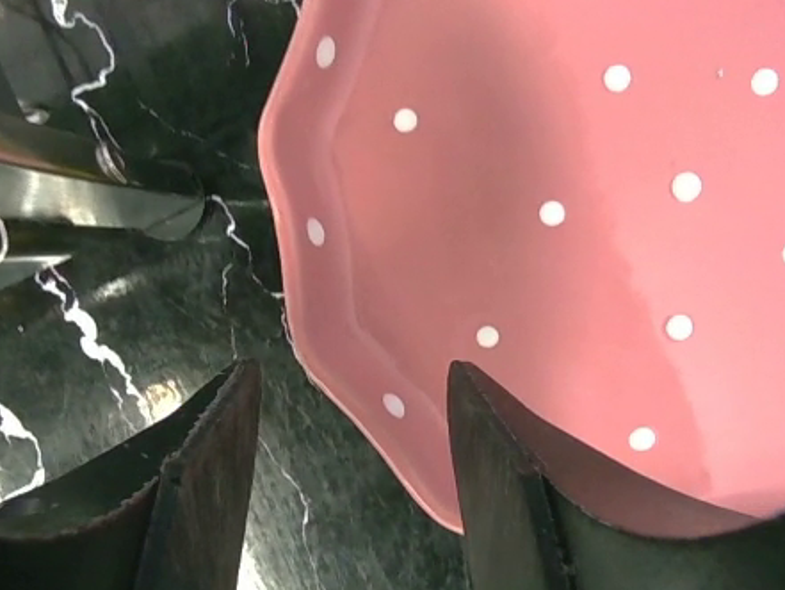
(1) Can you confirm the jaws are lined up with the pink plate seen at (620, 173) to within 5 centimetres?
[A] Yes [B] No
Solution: B
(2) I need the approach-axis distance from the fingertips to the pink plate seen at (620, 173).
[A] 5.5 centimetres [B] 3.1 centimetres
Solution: A
